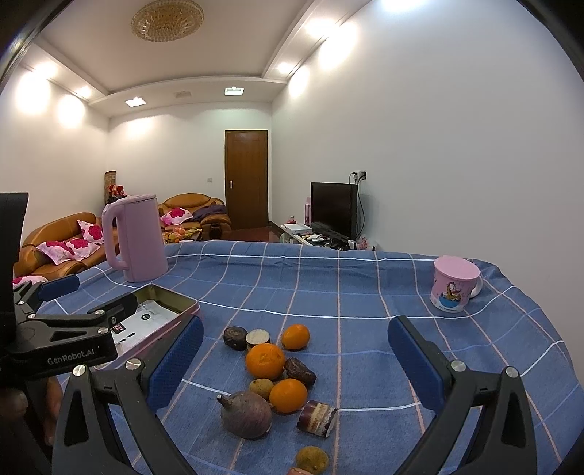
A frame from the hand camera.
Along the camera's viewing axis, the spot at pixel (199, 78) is 2.54 m out.
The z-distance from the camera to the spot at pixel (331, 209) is 1.95 m.
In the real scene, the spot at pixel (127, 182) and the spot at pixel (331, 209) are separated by 3.99 m, point to point.
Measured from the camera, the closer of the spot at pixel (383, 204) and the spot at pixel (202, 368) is the spot at pixel (202, 368).
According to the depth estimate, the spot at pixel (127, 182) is 3.34 m from the camera.
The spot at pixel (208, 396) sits 0.20 m from the camera.
